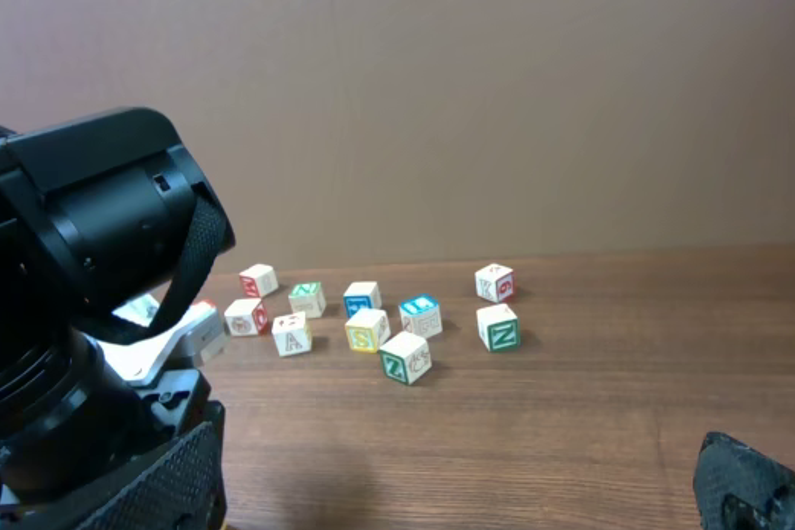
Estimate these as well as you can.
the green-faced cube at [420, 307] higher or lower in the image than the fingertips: higher
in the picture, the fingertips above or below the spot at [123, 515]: above
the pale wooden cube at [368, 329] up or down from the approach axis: down
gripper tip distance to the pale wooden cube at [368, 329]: 37.7 cm
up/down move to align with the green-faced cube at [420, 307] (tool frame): down 15.6 cm
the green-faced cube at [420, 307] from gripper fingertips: 38.3 cm
